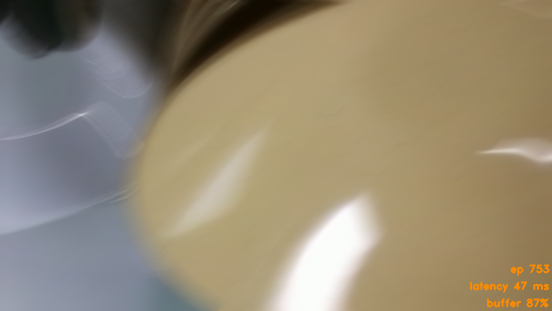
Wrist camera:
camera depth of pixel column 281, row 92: 28.5 cm.
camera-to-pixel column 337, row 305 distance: 33.0 cm.
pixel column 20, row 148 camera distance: 31.0 cm.
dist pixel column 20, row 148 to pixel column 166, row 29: 8.7 cm.
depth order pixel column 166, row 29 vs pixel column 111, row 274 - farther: Pixel column 111, row 274.
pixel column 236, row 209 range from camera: 29.5 cm.
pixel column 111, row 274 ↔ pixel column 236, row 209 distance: 28.5 cm.
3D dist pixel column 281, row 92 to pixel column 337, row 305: 10.2 cm.
